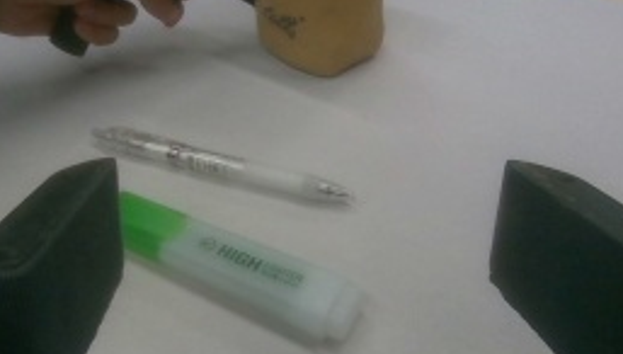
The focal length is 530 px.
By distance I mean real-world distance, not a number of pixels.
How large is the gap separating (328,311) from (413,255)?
0.051 m

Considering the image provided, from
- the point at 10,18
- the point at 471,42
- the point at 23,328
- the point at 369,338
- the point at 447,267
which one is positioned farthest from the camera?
the point at 471,42

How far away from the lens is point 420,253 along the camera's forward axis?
226mm

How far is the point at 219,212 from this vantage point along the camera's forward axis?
245 mm

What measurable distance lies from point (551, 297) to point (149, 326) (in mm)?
155

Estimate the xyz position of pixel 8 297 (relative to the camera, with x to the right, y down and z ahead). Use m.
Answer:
(-0.035, 0.014, 0.058)

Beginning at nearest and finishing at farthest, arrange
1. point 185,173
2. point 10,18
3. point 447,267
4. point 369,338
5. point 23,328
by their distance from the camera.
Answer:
point 23,328 → point 369,338 → point 447,267 → point 185,173 → point 10,18

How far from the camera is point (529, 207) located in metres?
0.091

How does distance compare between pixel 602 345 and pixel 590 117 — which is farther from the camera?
pixel 590 117

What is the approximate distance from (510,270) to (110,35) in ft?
0.977

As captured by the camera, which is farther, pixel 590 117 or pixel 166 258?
pixel 590 117

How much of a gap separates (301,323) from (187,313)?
1.80 inches

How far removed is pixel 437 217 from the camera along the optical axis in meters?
0.242

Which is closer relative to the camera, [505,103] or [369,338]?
[369,338]

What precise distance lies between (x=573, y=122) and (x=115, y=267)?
271 mm

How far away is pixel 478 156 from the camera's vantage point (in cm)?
27.3

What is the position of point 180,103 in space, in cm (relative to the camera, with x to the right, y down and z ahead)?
(-8.0, -4.5, 31.3)

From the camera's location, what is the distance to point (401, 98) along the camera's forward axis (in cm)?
31.2

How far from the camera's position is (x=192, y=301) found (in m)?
0.208

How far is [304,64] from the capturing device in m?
0.328

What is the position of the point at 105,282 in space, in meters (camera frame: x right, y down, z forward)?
(-0.033, 0.017, 0.083)

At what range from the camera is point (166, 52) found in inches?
14.16

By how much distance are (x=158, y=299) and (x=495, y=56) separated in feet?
0.847
